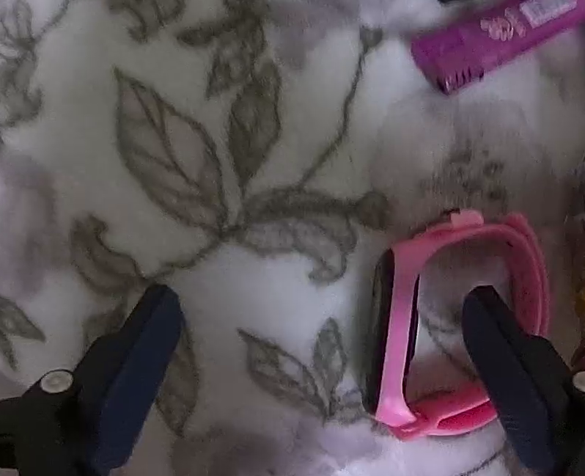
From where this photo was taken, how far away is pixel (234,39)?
Its depth is about 133 mm.

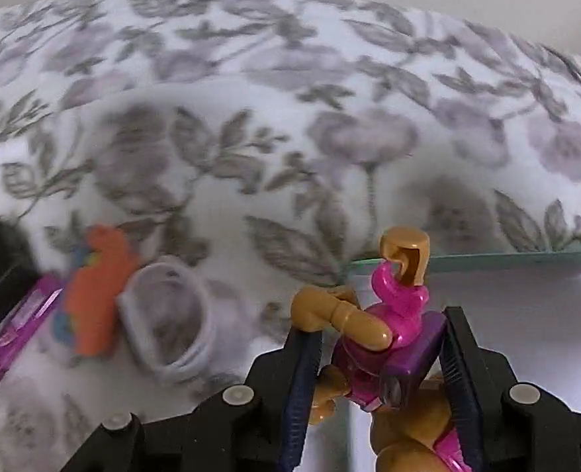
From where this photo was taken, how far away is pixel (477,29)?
Its depth is about 295 mm.

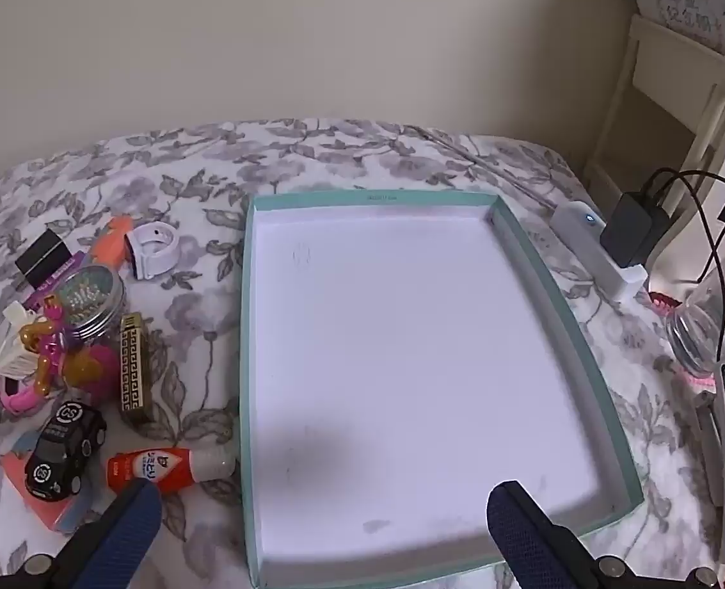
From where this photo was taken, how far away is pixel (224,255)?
Its depth is about 316 mm.

